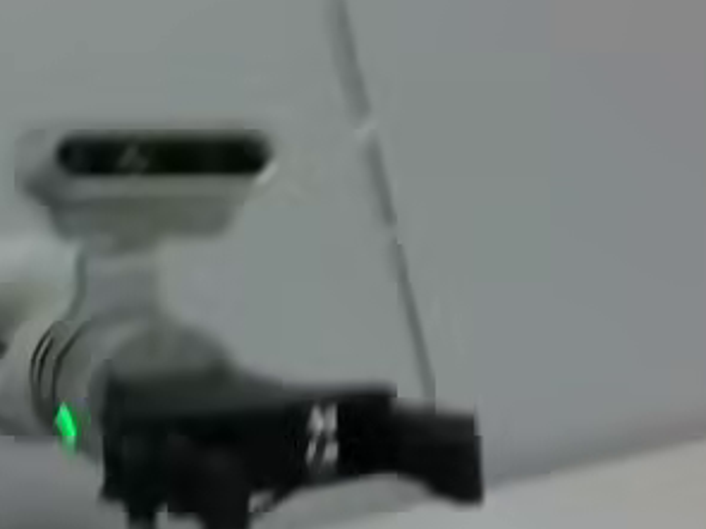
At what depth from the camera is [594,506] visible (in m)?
0.829

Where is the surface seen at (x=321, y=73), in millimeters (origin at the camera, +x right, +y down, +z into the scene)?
(-18, -112, 841)

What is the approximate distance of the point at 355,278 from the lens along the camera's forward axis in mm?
875

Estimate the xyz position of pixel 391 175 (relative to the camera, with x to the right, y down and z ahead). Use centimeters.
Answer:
(2.3, -5.3, 86.1)

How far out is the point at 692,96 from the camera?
0.860m

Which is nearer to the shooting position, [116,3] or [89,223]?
[89,223]

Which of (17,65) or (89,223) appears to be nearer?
(89,223)

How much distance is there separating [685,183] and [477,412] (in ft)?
0.608

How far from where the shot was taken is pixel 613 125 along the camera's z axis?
862mm

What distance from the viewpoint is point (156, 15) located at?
82.5 centimetres

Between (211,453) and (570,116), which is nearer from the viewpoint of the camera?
(211,453)

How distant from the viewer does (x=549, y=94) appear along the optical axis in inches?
33.67

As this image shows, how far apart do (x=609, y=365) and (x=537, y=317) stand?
0.053 metres

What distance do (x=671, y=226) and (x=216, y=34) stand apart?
293 mm

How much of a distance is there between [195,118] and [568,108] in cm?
21.9

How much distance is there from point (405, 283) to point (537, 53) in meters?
0.157

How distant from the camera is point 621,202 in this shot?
873mm

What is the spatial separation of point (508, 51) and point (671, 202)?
13.3cm

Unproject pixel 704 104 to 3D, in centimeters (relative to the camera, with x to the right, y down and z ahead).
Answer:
(20.5, -9.4, 86.1)

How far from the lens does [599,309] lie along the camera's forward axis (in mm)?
887

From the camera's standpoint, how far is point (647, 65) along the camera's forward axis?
2.802 ft
